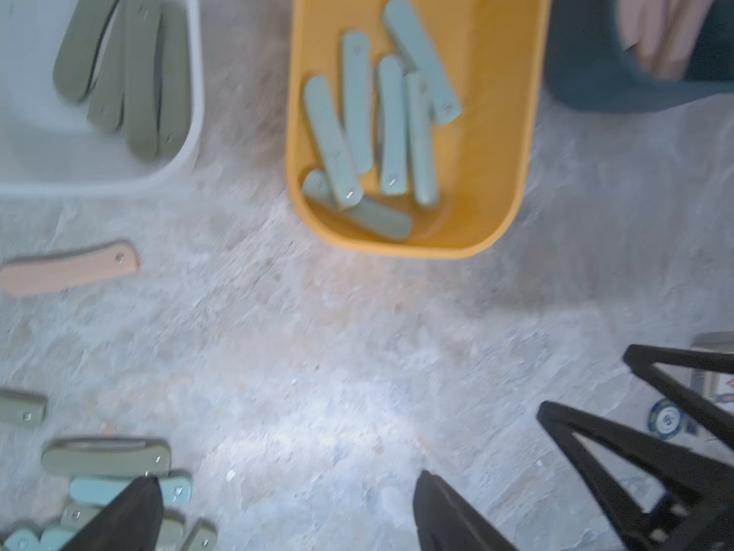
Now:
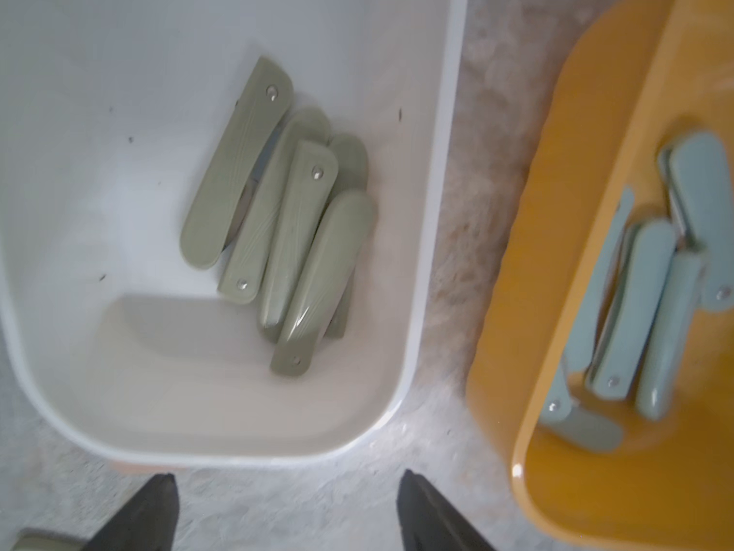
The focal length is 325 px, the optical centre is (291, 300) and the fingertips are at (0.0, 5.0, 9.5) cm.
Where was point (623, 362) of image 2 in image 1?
[396, 163]
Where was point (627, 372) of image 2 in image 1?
[401, 170]
